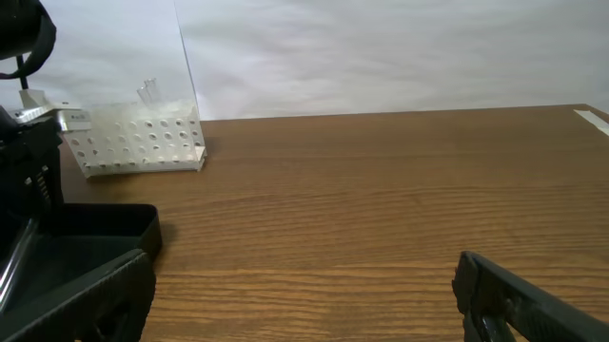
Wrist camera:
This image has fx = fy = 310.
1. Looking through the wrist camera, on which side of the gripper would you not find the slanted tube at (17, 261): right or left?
Right
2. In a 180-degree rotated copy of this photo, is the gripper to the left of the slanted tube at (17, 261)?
Yes
